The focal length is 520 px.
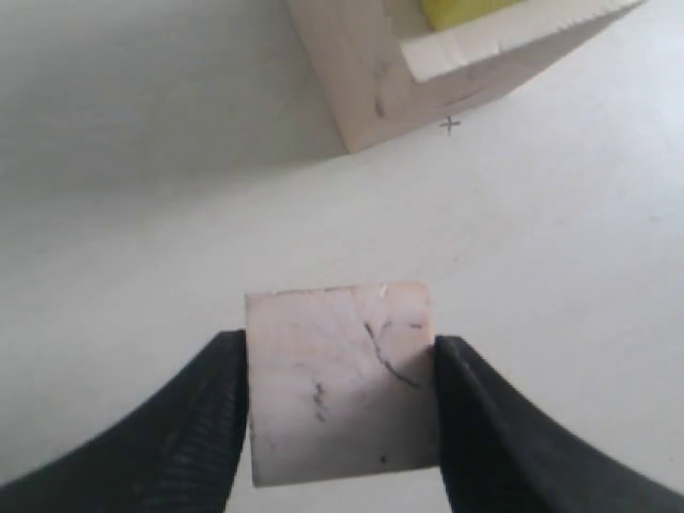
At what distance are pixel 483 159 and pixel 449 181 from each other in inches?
0.72

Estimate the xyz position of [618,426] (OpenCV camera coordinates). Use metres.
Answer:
(0.120, 0.084, 0.230)

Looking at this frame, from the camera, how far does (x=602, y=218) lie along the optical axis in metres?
0.235

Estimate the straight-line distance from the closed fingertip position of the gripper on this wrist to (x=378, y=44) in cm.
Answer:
8.9

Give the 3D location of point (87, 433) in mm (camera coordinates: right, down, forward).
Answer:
(-89, 70, 187)

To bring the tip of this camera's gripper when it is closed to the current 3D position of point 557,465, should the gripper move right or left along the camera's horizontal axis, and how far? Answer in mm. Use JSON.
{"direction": "right", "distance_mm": 27}

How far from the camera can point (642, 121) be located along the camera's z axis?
242 millimetres

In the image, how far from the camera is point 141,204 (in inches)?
7.67

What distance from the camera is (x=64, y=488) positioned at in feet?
0.200

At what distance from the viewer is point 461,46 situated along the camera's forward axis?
13.8 centimetres

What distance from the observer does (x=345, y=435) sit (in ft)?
0.349

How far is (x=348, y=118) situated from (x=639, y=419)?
18.2 cm

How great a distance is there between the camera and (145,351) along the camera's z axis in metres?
0.192

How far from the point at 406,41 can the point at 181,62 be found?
4.03 inches

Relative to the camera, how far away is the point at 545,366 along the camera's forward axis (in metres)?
0.225

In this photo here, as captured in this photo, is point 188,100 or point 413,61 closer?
point 413,61

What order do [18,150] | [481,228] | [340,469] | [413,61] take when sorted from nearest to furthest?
[340,469] → [413,61] → [18,150] → [481,228]

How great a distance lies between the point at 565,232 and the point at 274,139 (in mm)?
132

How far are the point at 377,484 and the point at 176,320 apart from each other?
101 mm

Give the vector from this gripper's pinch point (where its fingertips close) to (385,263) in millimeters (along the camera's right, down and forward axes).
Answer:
(17, -19, 93)

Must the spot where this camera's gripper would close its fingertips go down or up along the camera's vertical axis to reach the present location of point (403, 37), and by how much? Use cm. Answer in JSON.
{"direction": "up", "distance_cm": 8.2}

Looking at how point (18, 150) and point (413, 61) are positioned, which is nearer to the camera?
point (413, 61)

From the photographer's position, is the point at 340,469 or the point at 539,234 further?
the point at 539,234

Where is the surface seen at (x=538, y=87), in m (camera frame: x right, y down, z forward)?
(0.087, -0.064, 0.232)

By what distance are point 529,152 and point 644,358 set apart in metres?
0.105

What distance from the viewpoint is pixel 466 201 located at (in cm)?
22.2

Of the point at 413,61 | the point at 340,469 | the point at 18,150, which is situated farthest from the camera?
the point at 18,150
